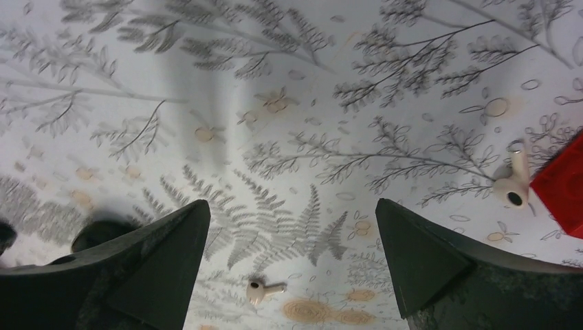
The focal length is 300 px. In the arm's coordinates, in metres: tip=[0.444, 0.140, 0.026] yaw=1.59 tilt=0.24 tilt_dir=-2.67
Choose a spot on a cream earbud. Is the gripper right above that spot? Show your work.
Cream earbud: at (511, 187)
Where the gripper would land: (296, 181)
Offset right in the picture: about 0.102 m
Offset up in the picture: about 0.013 m (measured parallel to the ground, though from here the point appears below the landing spot)
Picture right, in the arm's axes = (cos(yaw), sin(yaw)) = (cos(1.59), sin(1.59)) = (-0.019, 1.000)
Picture up, in the arm's axes = (-sin(yaw), cos(yaw)) = (-1.000, -0.019)
Move = offset right * picture right + offset up * picture up = 0.102 * (-0.019, 1.000) + 0.013 * (-1.000, -0.019) = (-0.015, 0.102) m
Target = tip + move = (0.444, 0.140) + (-0.015, 0.102) = (0.429, 0.242) m
Distance to move = sqrt((-0.015)^2 + 0.102^2) = 0.103 m
Lined up (within 0.02 m)? 0.103 >= 0.02, so no
